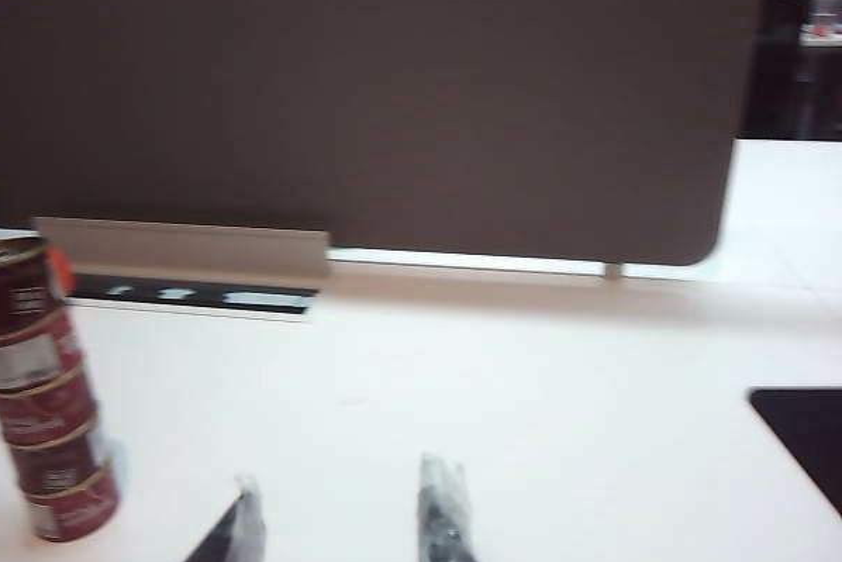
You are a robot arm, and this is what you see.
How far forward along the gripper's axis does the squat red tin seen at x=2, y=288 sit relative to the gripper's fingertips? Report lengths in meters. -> 0.203 meters.
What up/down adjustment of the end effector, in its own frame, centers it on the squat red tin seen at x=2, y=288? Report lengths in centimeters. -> 10.5 centimeters down.
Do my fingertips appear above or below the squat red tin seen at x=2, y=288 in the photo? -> Below.
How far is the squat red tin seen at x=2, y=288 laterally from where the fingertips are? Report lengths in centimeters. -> 19.8 centimeters left.
